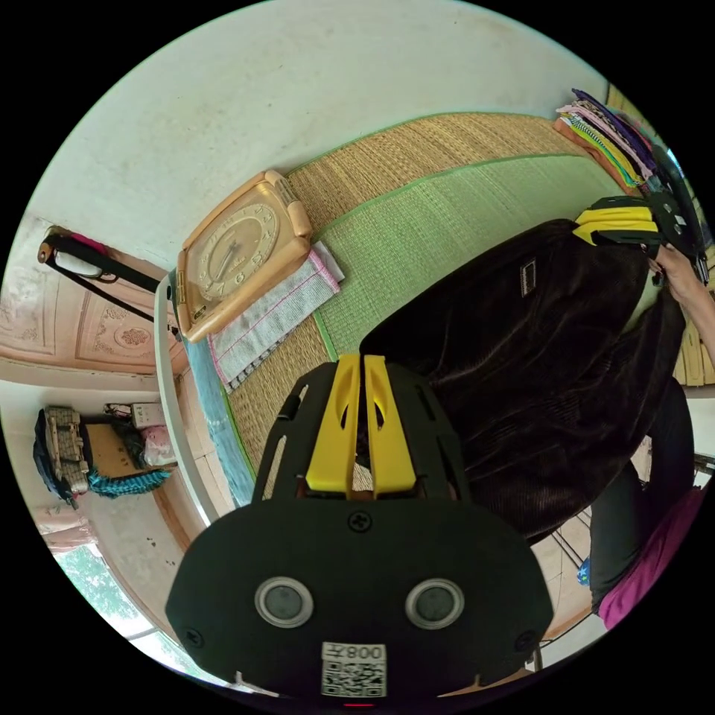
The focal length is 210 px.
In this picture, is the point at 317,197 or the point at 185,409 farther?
the point at 185,409

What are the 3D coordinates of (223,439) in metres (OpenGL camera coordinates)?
(-0.568, -0.310, -0.730)

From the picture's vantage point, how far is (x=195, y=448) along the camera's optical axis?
6.776ft

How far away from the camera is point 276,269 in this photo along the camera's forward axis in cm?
58.5

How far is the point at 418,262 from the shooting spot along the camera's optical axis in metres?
0.60

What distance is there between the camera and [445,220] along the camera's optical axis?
1.898ft

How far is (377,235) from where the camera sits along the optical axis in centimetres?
63.3

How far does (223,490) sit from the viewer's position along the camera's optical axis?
1905 millimetres

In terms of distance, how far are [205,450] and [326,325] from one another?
2.52 metres

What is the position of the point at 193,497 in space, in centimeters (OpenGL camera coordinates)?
(-61.3, -49.0, -52.1)

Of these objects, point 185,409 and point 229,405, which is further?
point 185,409

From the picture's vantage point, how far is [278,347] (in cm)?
69.7

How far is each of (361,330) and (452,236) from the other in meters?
0.44

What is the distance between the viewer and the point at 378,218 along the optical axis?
2.082 ft

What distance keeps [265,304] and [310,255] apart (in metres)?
0.23

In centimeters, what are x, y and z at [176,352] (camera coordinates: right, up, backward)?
(-202.2, 12.9, -177.5)

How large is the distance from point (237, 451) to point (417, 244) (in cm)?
100.8

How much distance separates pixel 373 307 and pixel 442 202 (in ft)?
1.57

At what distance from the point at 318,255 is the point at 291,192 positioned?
30.2 cm

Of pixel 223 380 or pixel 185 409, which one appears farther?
pixel 185 409

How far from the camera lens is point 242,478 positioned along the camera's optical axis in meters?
0.70
